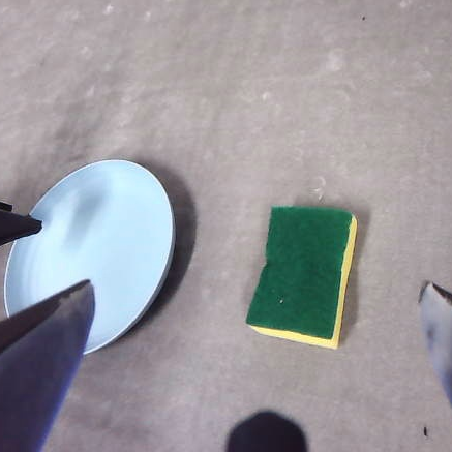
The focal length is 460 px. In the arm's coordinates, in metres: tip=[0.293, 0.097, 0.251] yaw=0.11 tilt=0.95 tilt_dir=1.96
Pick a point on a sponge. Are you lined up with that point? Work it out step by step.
Sponge: at (296, 306)
Going straight down, the gripper lands at: (381, 402)
Gap right in the picture ≈ -0.050 m
Gap up in the picture ≈ 0.062 m
Picture right, in the arm's axes = (cos(yaw), sin(yaw)) = (cos(0.11), sin(0.11)) = (0.994, 0.110)
Picture up, in the arm's axes = (-sin(yaw), cos(yaw)) = (-0.110, 0.994)
Move = gap right · picture right + gap up · picture up = -0.050 · (0.994, 0.110) + 0.062 · (-0.110, 0.994) = (-0.057, 0.056) m
Target = tip + move = (0.293, 0.097) + (-0.057, 0.056) = (0.236, 0.153) m
Distance to move = √((-0.057)² + 0.056²) = 0.080 m
Lined up (within 0.02 m)? 0.080 ≥ 0.02, so no
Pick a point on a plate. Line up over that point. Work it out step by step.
Plate: at (108, 234)
Going straight down, the gripper lands at: (381, 402)
Gap right in the picture ≈ -0.255 m
Gap up in the picture ≈ 0.168 m
Picture right, in the arm's axes = (cos(yaw), sin(yaw)) = (cos(0.11), sin(0.11)) = (0.994, 0.110)
Picture up, in the arm's axes = (-sin(yaw), cos(yaw)) = (-0.110, 0.994)
Move = gap right · picture right + gap up · picture up = -0.255 · (0.994, 0.110) + 0.168 · (-0.110, 0.994) = (-0.272, 0.139) m
Target = tip + move = (0.293, 0.097) + (-0.272, 0.139) = (0.021, 0.236) m
Distance to move = √((-0.272)² + 0.139²) = 0.305 m
Lined up already (within 0.02 m)? 0.305 ≥ 0.02, so no
